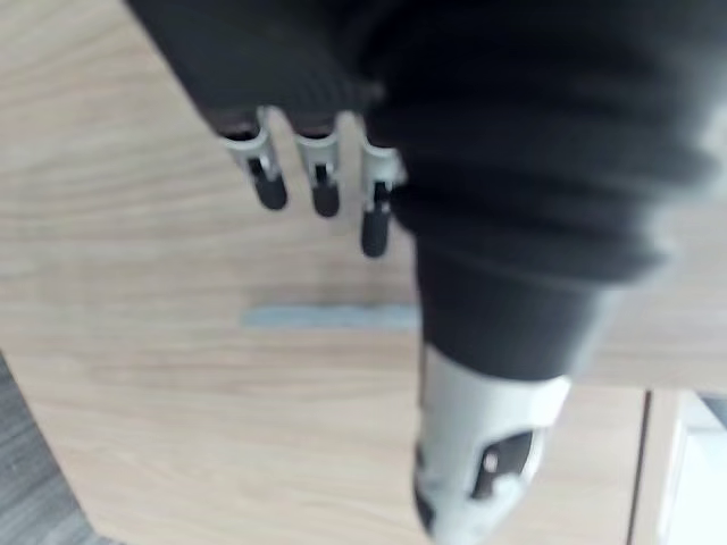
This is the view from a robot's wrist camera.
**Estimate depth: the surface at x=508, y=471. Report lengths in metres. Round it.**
0.10 m.

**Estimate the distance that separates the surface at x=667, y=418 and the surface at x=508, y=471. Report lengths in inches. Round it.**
9 in.

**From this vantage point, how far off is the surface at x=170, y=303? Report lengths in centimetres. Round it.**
33 cm.

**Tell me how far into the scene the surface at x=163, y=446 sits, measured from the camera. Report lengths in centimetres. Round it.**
41 cm.

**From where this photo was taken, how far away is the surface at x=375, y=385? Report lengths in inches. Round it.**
11 in.

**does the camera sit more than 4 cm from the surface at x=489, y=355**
Yes.

